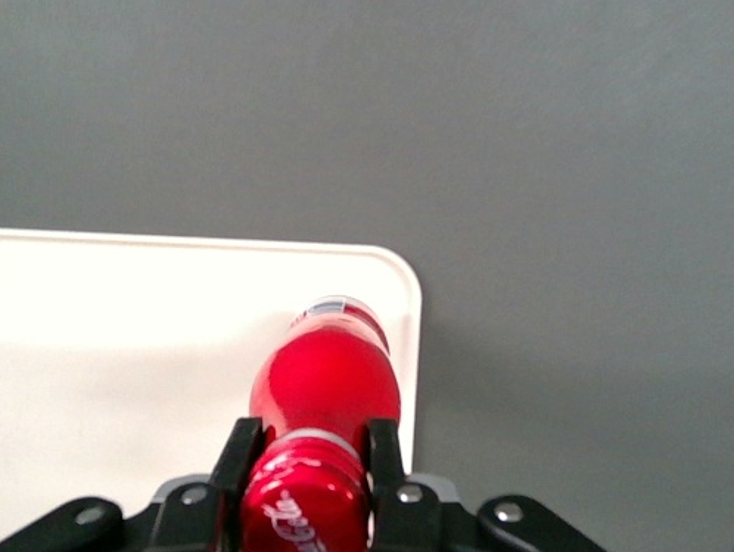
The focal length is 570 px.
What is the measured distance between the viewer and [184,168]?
0.361 m

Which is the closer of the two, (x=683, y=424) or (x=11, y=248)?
(x=11, y=248)

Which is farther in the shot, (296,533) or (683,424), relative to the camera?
(683,424)

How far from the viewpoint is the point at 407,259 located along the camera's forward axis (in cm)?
37.4

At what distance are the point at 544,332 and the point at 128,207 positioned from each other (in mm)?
287

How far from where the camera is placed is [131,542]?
0.101 metres

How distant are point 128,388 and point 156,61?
0.219m

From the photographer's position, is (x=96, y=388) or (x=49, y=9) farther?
(x=96, y=388)

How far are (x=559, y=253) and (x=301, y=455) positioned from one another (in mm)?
291

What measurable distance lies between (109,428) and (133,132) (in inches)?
8.02

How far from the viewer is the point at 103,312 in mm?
376

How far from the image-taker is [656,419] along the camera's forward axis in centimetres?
39.5

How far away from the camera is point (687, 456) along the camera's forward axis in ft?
1.313

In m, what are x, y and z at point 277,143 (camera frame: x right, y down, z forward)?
(-0.057, -0.085, 0.359)

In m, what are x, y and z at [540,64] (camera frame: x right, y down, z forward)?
(0.108, -0.132, 0.352)

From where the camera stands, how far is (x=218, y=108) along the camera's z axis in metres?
0.354

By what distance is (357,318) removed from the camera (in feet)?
0.775
